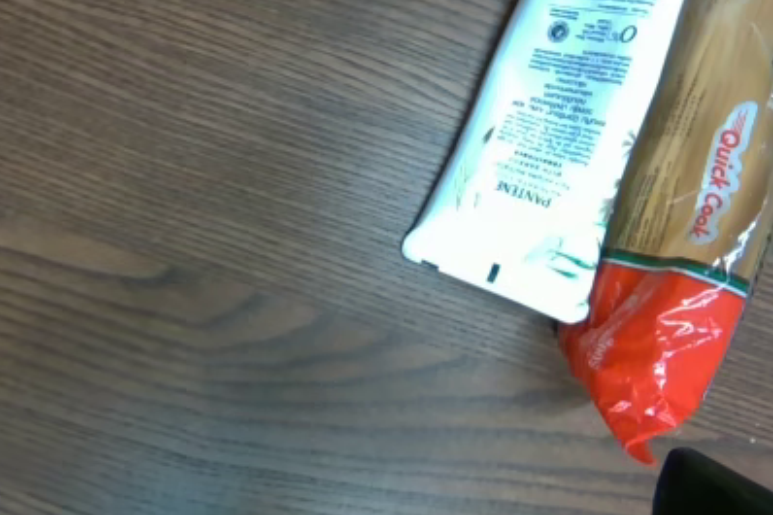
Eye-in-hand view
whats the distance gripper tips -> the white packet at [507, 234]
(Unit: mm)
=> 176mm
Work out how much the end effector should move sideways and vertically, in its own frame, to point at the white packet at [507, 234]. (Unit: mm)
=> 77mm to the right; 26mm down
